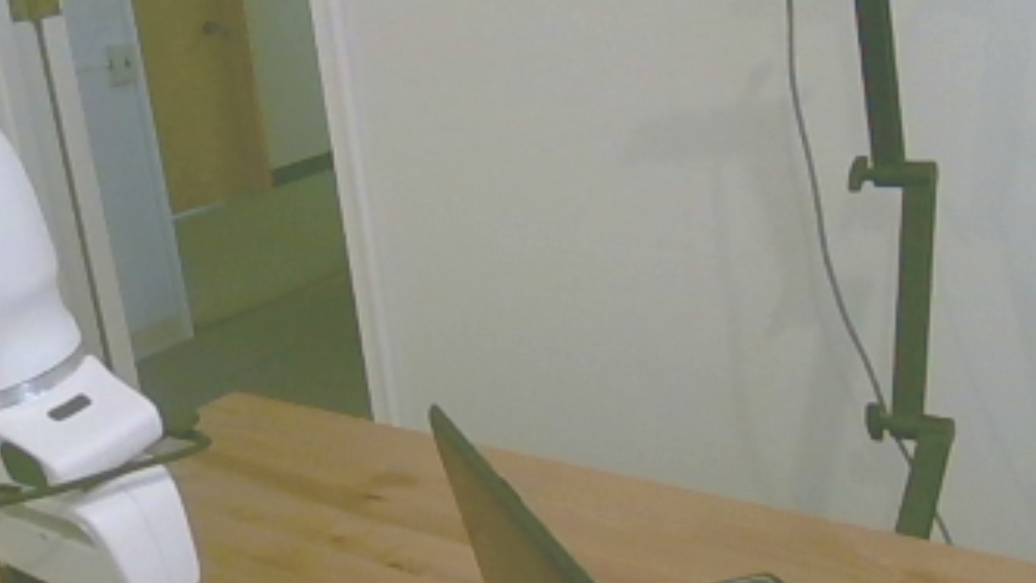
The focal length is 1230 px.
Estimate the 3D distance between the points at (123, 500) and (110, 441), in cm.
2.9
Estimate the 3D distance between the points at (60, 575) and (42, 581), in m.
0.078
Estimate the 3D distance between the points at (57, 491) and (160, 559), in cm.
6.1
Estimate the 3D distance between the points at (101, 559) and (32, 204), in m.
0.178
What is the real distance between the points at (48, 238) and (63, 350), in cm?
5.7
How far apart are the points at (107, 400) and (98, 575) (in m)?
0.088
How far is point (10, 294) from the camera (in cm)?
58.8
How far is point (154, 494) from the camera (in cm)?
59.8
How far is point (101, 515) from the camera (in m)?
0.579
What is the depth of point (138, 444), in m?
0.597
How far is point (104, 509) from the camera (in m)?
0.581
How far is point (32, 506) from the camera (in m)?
0.638
